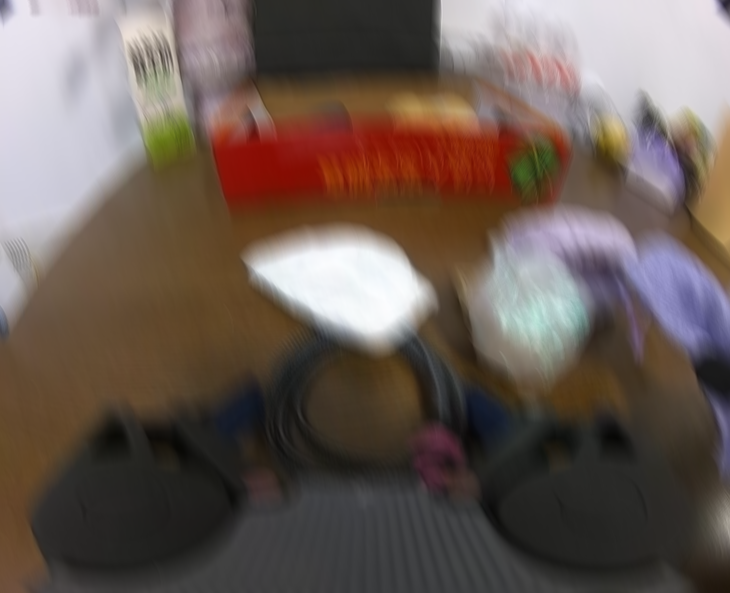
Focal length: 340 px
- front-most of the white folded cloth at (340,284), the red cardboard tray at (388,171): the white folded cloth
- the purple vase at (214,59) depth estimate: 35 cm
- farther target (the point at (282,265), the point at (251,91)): the point at (251,91)
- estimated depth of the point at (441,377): 15 cm
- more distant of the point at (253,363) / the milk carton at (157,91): the milk carton at (157,91)
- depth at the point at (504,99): 35 cm
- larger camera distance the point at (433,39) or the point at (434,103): the point at (434,103)
